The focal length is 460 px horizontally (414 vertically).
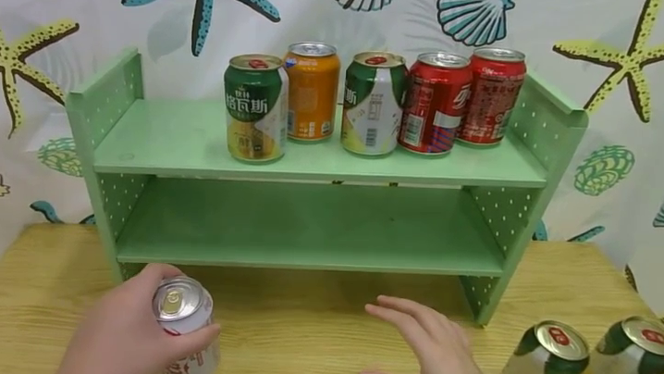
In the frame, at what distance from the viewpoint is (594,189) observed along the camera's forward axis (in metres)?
0.784

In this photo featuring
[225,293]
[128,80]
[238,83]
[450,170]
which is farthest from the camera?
[225,293]

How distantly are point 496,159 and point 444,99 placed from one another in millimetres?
112

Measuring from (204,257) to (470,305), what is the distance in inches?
15.25

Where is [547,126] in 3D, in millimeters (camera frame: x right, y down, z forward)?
(237, -74, 535)

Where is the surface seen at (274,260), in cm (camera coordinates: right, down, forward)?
(-7.2, 10.3, 57.9)

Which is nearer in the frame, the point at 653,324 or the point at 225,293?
the point at 653,324

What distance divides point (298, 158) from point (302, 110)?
6.0 cm

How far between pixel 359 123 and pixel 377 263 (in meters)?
0.213

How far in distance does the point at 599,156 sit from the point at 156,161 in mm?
648

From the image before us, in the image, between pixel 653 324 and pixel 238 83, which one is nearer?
pixel 238 83

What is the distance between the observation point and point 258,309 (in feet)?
2.165

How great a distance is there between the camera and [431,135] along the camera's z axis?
1.706ft

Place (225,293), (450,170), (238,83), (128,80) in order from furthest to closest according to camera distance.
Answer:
(225,293) > (128,80) > (450,170) > (238,83)

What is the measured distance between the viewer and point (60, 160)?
677mm

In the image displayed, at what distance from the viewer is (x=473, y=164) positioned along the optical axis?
0.540m

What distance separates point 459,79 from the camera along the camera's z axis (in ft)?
1.596

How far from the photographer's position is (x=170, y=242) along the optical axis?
600 mm

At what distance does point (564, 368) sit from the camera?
50.5cm

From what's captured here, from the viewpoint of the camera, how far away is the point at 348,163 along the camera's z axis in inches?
20.49

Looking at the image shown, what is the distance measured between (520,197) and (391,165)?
0.178m

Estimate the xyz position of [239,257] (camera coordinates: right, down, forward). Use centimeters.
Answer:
(-11.7, 9.8, 58.0)
